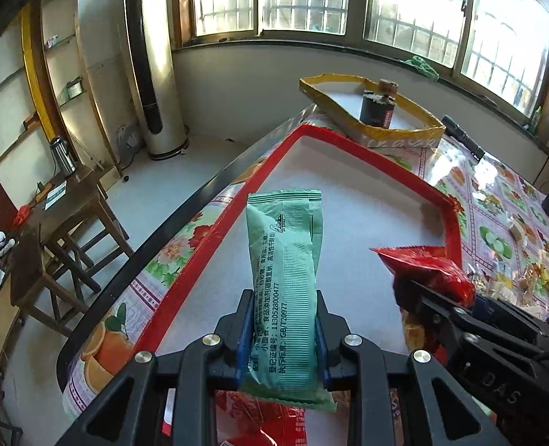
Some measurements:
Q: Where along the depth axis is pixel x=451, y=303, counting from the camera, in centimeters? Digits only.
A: 9.2
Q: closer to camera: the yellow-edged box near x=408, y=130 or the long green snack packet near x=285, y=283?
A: long green snack packet
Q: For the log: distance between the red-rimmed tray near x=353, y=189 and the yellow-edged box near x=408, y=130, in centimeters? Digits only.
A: 16.5
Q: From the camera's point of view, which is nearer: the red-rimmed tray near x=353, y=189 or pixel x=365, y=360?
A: pixel x=365, y=360
